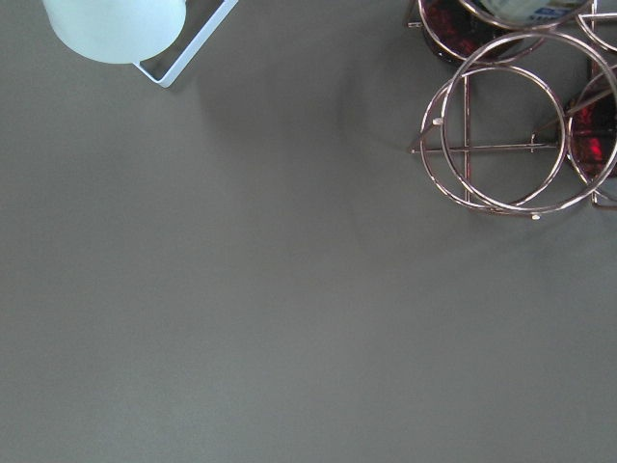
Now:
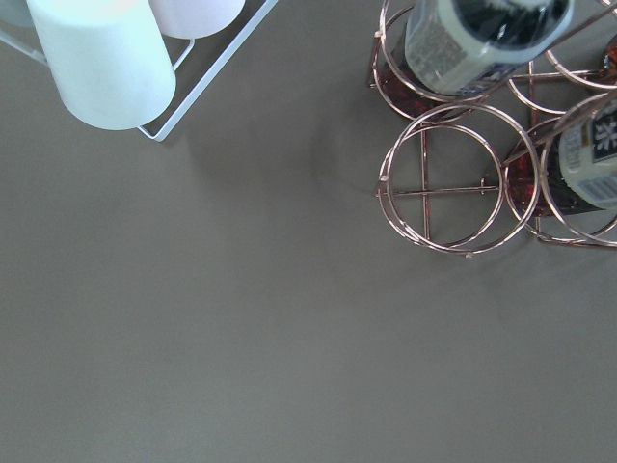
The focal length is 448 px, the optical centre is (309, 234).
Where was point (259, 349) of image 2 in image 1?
[276, 322]
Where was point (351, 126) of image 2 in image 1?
[384, 73]
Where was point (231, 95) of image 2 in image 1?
[247, 35]
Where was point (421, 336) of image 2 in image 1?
[456, 310]
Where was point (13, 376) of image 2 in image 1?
[8, 346]
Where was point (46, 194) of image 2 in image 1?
[40, 146]
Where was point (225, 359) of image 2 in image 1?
[238, 331]
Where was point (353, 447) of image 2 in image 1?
[376, 428]
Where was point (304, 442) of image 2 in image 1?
[323, 422]
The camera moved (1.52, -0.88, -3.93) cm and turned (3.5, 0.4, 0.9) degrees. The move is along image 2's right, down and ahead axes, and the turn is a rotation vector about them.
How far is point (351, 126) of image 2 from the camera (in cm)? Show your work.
In image 1: (384, 73)
Lens distortion: small
With the camera's turn undone = (384, 73) rotated by (-3.5, -0.4, -0.9) degrees = (377, 102)
Disparity in x = 377 - 351 = 26 px
Pixels from centre = 377 - 309 = 68 px
Depth = (focal length * move right - pixels from centre * move ahead) / disparity = (448 * 1.52 - 68 * (-3.93)) / 26 = (680.96 - (-267.24)) / 26 = 948.2 / 26 = 36.5 cm
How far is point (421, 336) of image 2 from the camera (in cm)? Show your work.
In image 1: (456, 310)
Lens distortion: small
With the camera's turn undone = (456, 310) rotated by (-3.5, -0.4, -0.9) degrees = (456, 336)
Disparity in x = 456 - 421 = 35 px
Pixels from centre = 456 - 309 = 147 px
Depth = (focal length * move right - pixels from centre * move ahead) / disparity = (448 * 1.52 - 147 * (-3.93)) / 35 = (680.96 - (-577.71)) / 35 = 1258.67 / 35 = 36.0 cm
